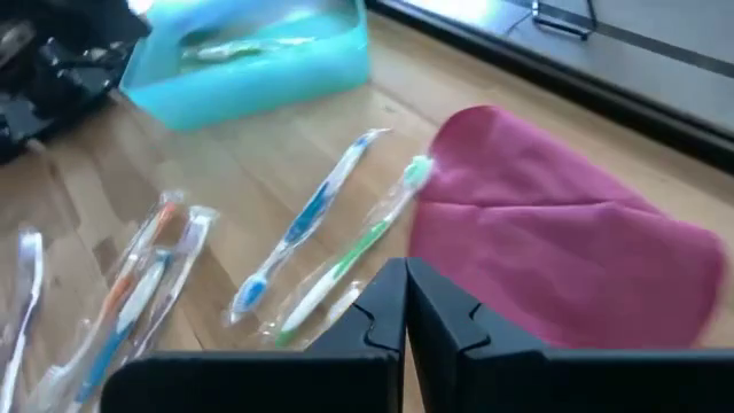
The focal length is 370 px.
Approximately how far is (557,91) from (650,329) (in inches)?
8.58

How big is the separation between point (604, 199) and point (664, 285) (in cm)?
6.3

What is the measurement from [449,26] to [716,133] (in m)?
0.256

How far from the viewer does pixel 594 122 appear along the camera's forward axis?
0.317 metres

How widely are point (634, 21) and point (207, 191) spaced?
76.19 inches

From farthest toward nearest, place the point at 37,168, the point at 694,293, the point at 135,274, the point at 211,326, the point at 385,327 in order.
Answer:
the point at 37,168, the point at 135,274, the point at 211,326, the point at 694,293, the point at 385,327

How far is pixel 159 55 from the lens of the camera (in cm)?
43.9

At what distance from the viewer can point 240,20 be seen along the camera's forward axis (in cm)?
49.4

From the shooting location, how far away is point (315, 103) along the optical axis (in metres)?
0.396

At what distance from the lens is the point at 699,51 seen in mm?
1426

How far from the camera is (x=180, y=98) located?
0.376 metres

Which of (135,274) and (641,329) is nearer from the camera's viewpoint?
(641,329)

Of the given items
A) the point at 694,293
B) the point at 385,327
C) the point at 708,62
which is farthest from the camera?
the point at 708,62

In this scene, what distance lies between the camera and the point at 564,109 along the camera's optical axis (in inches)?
13.01

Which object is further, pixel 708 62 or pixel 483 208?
pixel 708 62

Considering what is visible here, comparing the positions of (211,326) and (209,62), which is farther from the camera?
(209,62)

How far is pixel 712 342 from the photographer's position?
0.707 feet

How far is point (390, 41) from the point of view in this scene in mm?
431

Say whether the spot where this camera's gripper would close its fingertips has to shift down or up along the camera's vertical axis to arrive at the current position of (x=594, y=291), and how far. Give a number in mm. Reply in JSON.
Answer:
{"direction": "down", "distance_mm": 36}

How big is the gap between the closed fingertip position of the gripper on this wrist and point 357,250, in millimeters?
180

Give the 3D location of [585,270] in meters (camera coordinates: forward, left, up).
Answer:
(0.239, -0.136, -0.042)

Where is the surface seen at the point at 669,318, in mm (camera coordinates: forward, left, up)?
(219, -175, -67)

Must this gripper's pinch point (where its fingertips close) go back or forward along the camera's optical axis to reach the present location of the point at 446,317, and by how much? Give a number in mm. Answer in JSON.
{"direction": "back", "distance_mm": 41}

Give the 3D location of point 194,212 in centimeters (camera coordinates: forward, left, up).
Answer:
(32.8, 16.0, -0.7)

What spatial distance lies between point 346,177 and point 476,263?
0.442ft

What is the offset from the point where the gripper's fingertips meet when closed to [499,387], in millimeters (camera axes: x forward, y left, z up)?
(-63, -5, -4)

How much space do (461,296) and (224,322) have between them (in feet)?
0.828
